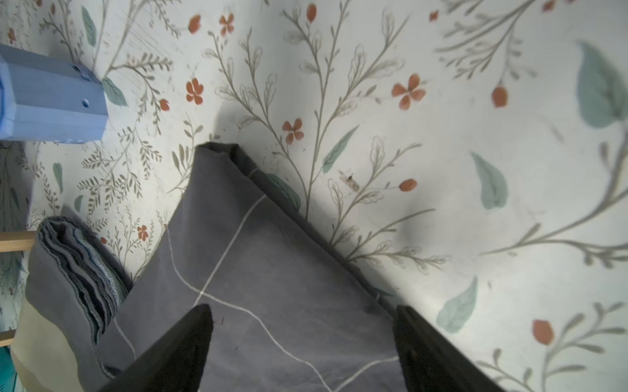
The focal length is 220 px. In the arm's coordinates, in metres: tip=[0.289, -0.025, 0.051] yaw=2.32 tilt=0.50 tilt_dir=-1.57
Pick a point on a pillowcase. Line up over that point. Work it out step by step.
Pillowcase: pixel (258, 271)
Going straight down, the gripper lands at: (326, 287)
Error right in the picture ≈ -0.040 m
Error up in the picture ≈ 0.003 m
Picture right, in the arm's axes = (cos(yaw), sin(yaw)) = (cos(2.32), sin(2.32)) = (-0.681, 0.732)
Picture up, in the arm's axes = (-sin(yaw), cos(yaw)) = (-0.732, -0.681)
Move = error right × picture right + error up × picture up = -0.040 × (-0.681, 0.732) + 0.003 × (-0.732, -0.681) = (0.025, -0.031) m
Target = tip + move = (0.289, -0.025) + (0.025, -0.031) = (0.314, -0.056) m
Distance to move = √(0.025² + (-0.031)²) = 0.040 m
Lined up to begin with (within 0.02 m)? 0.040 ≥ 0.02, so no
